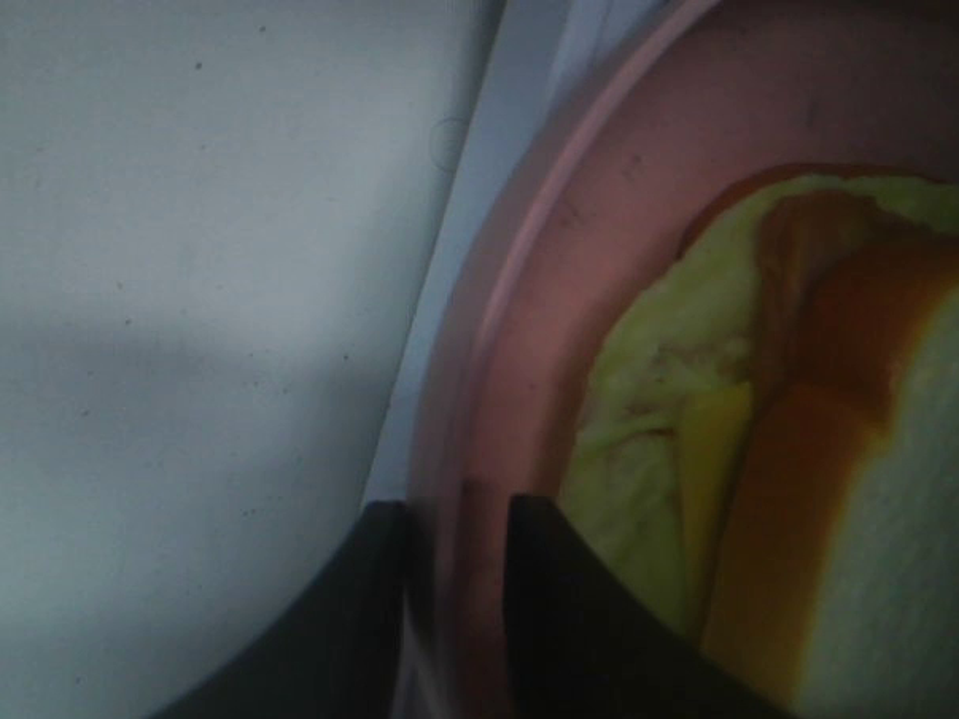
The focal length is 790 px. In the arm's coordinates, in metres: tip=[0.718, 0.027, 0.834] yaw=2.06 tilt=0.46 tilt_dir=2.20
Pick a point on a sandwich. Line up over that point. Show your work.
Sandwich: at (775, 479)
Spot straight below the gripper: (292, 380)
Error right in the picture ~ 0.069 m
Error up in the picture ~ -0.003 m
Picture right, in the arm's axes = (cos(yaw), sin(yaw)) = (cos(2.06), sin(2.06)) = (-0.470, 0.883)
Picture up, in the arm's axes = (-sin(yaw), cos(yaw)) = (-0.883, -0.470)
Move = error right * picture right + error up * picture up = 0.069 * (-0.470, 0.883) + (-0.003) * (-0.883, -0.470) = (-0.030, 0.062) m
New position = tip + move = (0.718, 0.027) + (-0.030, 0.062) = (0.688, 0.089) m
Length of the move = sqrt((-0.030)**2 + 0.062**2) = 0.069 m
Already lined up (within 0.02 m)? 0.069 >= 0.02, so no
